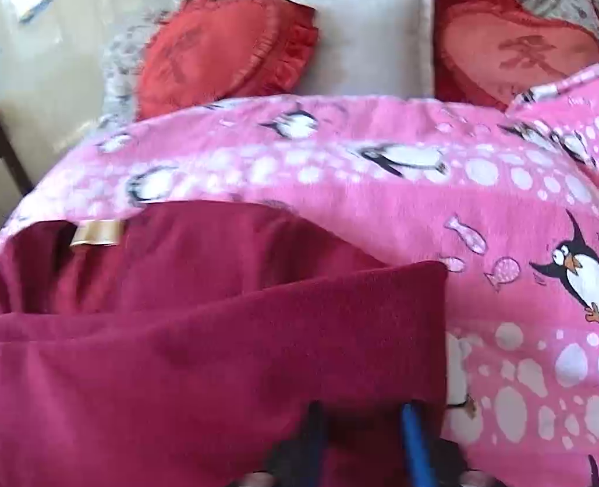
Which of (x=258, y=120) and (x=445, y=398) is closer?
(x=445, y=398)

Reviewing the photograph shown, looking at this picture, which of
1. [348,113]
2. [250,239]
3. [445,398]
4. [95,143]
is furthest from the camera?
[95,143]

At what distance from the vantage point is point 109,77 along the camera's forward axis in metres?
0.788

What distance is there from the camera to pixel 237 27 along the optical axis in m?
0.537

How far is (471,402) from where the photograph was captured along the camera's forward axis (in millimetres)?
118

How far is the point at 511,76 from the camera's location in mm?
515

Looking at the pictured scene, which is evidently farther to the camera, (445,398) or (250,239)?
(250,239)

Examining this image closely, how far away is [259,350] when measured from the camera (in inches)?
4.86

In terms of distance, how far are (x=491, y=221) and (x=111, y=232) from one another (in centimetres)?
23.7

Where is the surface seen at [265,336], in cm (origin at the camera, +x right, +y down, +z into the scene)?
(-1.2, 3.2, 12.3)

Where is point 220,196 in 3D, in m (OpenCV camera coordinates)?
(-0.051, -0.031, 0.227)

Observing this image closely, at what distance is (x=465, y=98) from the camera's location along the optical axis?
59.7cm

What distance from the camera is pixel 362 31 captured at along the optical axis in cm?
55.4

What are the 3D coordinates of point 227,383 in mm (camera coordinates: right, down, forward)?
(-28, 51, 125)

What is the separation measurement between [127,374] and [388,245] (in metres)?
0.140

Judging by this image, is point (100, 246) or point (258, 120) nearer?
point (100, 246)

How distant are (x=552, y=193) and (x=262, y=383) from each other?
17.8 centimetres

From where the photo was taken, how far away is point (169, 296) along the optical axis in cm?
17.4

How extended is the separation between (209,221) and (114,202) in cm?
13.5

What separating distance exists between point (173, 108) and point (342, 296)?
0.598 meters

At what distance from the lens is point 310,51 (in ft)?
1.751

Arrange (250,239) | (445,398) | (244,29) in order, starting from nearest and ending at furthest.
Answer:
(445,398) < (250,239) < (244,29)

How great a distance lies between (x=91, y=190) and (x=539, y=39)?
742 mm
